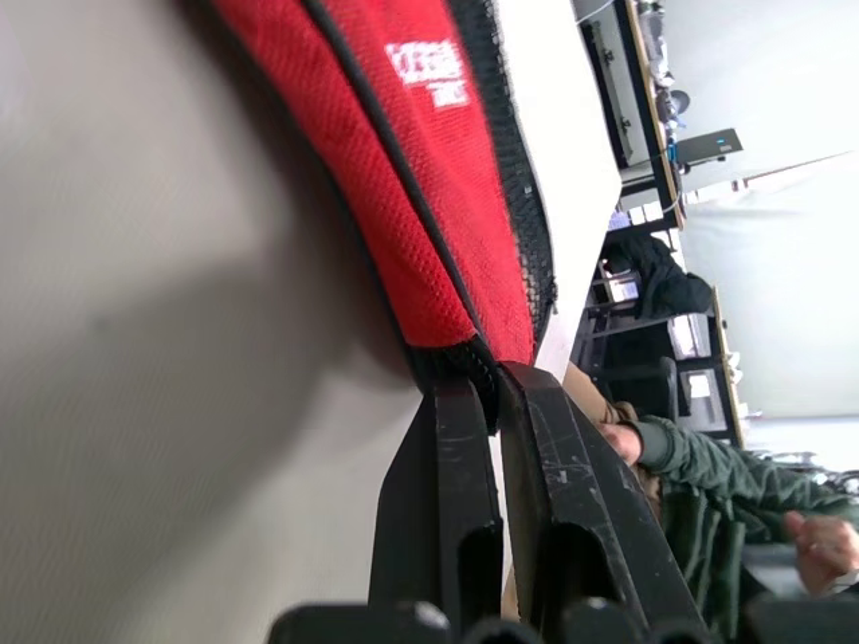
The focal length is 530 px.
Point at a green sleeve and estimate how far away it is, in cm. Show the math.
Location: (678, 455)
Edges: (735, 499), (751, 456)
Span in pixels = √((751 - 735)² + (499 - 456)²) = 46 px
Actual span ≈ 8.2 cm
Distance = focal length × actual span / span in pixels = 530 × 8.2 / 46 = 94.5 cm
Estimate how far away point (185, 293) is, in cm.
8.5
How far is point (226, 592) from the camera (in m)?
0.083
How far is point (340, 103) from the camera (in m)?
0.086
